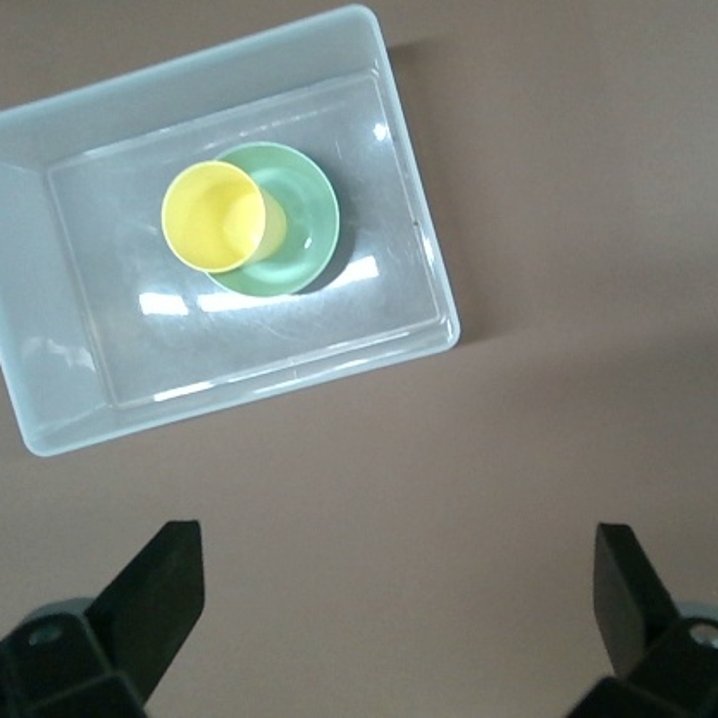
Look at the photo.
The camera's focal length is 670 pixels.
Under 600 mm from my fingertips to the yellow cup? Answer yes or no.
yes
